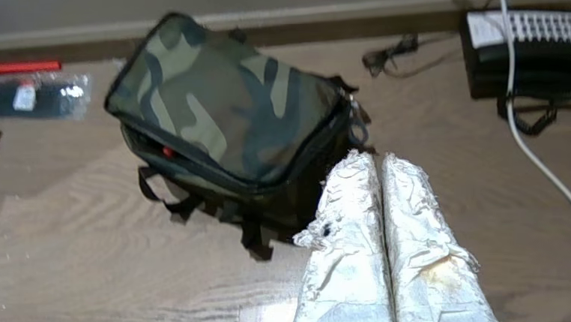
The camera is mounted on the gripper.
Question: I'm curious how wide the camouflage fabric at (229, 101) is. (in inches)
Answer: 6.6 inches

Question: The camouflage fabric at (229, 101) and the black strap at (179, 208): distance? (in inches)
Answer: 8.9 inches

